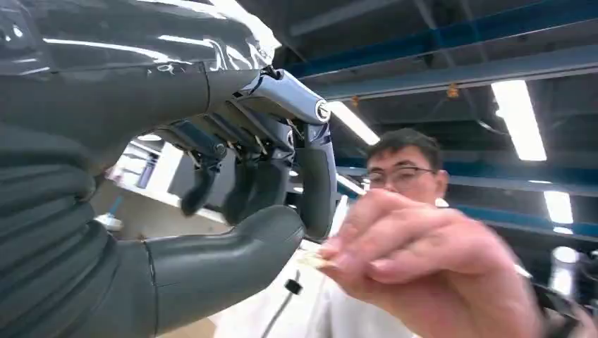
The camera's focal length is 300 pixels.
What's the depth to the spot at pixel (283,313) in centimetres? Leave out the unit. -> 49.5
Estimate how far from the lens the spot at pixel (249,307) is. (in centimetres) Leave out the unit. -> 45.1
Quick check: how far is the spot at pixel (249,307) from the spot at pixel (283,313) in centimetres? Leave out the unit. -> 7.1
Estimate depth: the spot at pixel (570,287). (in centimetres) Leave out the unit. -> 134.6
